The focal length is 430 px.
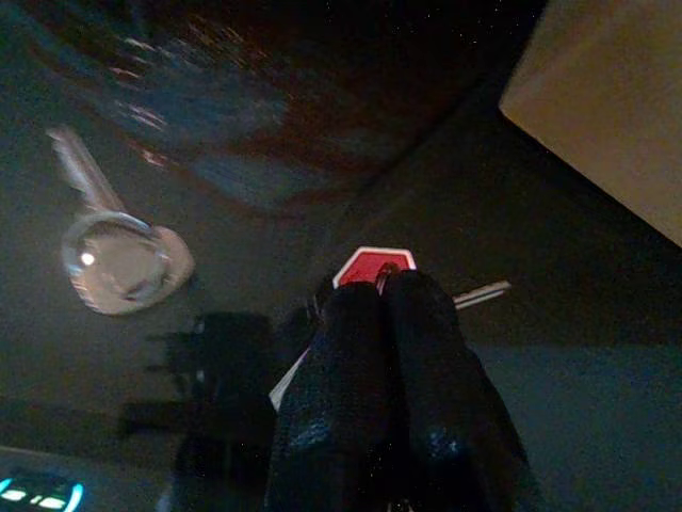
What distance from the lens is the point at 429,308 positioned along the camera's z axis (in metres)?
0.075

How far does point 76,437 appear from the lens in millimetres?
116

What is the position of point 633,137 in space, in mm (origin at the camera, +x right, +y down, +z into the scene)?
(93, -37, 137)

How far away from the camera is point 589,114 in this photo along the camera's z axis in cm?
14.4

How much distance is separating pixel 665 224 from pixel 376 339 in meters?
0.145

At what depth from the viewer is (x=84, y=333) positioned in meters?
0.121

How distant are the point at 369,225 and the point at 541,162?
7.8cm

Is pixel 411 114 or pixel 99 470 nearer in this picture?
pixel 99 470

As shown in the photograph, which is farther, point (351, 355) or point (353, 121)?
point (353, 121)

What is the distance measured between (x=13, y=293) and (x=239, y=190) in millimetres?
69

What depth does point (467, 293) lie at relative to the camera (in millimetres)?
152

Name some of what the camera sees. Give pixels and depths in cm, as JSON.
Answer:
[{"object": "red-tagged key", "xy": [373, 265], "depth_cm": 12.6}]

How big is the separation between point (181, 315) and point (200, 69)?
84 millimetres

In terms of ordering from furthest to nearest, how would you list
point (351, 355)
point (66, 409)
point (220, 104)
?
point (220, 104) → point (66, 409) → point (351, 355)

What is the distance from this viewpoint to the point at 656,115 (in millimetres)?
126

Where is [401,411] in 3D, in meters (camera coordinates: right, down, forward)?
(0.009, 0.023, 0.061)

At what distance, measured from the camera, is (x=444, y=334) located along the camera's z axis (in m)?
0.070

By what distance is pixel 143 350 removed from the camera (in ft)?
0.407
